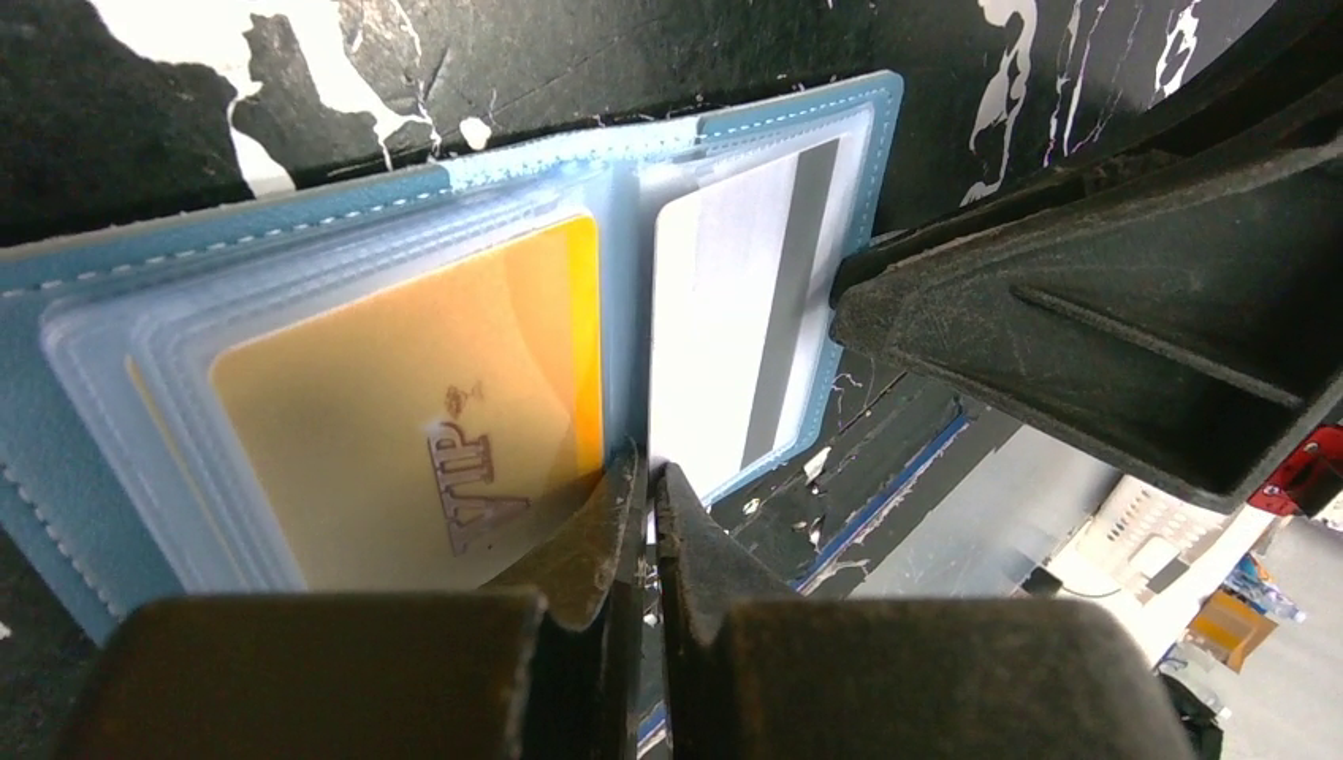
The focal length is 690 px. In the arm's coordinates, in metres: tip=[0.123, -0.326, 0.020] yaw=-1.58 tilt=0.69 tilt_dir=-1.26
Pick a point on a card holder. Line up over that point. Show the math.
Card holder: pixel (238, 230)
Where the gripper would land: (648, 468)
Gap right in the image ≈ -0.057 m
Gap up in the image ≈ 0.071 m
Image right, in the arm's axes = (cos(yaw), sin(yaw)) = (cos(-1.58), sin(-1.58)) = (-0.009, -1.000)
Image up, in the arm's axes = (-sin(yaw), cos(yaw)) = (1.000, -0.009)
Move = gap right × image right + gap up × image up = -0.057 × (-0.009, -1.000) + 0.071 × (1.000, -0.009) = (0.072, 0.056) m
Goal = tip + move = (0.123, -0.326) + (0.072, 0.056) = (0.195, -0.270) m
Length of the move = √(0.072² + 0.056²) = 0.091 m
Lined up to begin with (within 0.02 m)? 0.091 ≥ 0.02, so no
